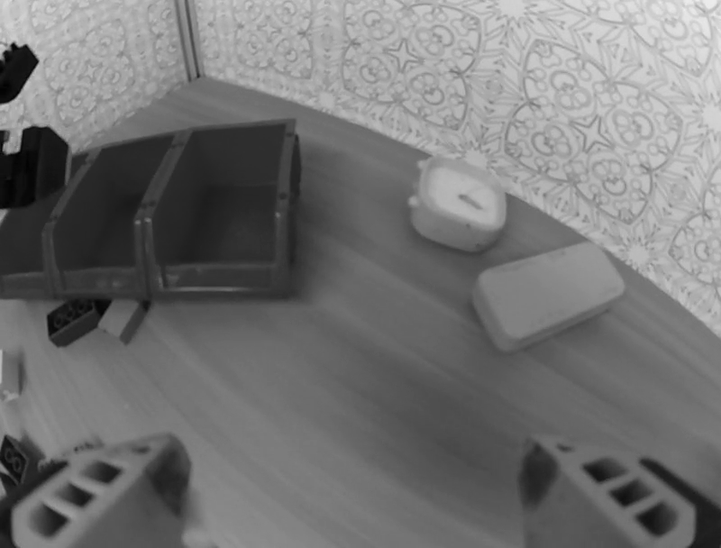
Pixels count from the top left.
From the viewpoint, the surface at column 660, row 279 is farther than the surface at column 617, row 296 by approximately sixty-four millimetres.
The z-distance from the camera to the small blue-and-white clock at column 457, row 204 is three hundred thirty-six millimetres.
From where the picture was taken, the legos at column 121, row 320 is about two hundred seventy-seven millimetres away.
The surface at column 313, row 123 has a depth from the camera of four hundred eighty-eight millimetres.
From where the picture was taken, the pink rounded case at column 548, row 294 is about two hundred eighty-nine millimetres away.
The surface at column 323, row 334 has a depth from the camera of two hundred ninety-eight millimetres.
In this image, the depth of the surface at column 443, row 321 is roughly three hundred eight millimetres.
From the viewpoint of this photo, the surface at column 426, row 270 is three hundred forty millimetres away.
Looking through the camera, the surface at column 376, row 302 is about three hundred eighteen millimetres away.
